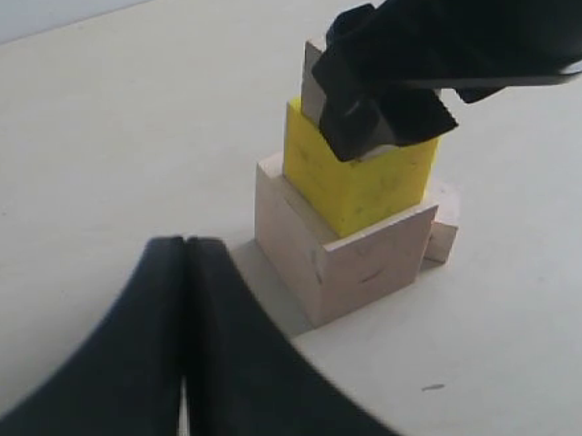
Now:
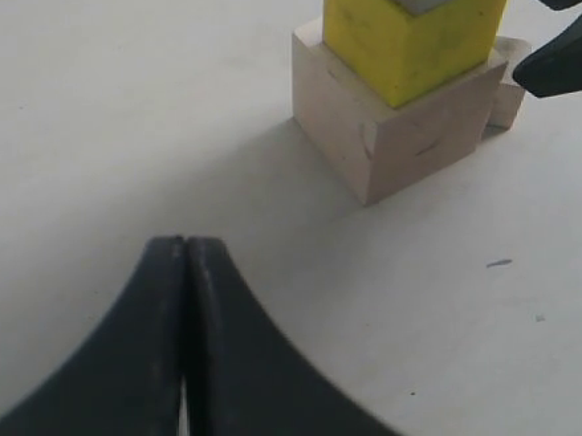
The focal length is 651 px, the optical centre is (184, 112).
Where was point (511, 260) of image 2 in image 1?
[443, 385]
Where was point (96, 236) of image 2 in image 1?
[65, 342]
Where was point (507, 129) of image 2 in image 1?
[442, 263]
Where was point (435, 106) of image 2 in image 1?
[377, 239]
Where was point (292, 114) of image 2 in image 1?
[254, 236]
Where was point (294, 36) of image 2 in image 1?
[259, 167]
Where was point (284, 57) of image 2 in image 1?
[249, 183]
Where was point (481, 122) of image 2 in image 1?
[419, 256]
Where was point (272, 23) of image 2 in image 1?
[240, 151]
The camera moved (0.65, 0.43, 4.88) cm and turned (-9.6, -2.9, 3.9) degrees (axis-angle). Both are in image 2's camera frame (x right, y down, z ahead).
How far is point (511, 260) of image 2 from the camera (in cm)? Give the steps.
Match in image 1: (443, 385)
Lens distortion: small
Corrected for the turn = (443, 385) rotated by (9.6, 2.9, -3.9) degrees = (481, 250)
Shift in x = 481 − 511 = -30 px
Pixels from centre = 481 − 184 = 297 px
Depth = (focal length × move right − pixels from centre × move ahead) ÷ shift = (651 × 0.65 − 297 × 4.88) ÷ (-30) = (423.15 − 1449.36) ÷ (-30) = -1026.21 ÷ (-30) = 34.2 cm
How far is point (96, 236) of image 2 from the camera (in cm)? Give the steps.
Match in image 1: (65, 342)
Lens distortion: small
Corrected for the turn = (65, 342) rotated by (9.6, 2.9, -3.9) degrees = (115, 230)
Shift in x = 115 − 96 = 19 px
Pixels from centre = 115 − 184 = -69 px
Depth = (focal length × move right − pixels from centre × move ahead) ÷ shift = (651 × 0.65 − (-69) × 4.88) ÷ 19 = (423.15 − (-336.72)) ÷ 19 = 759.87 ÷ 19 = 40.0 cm
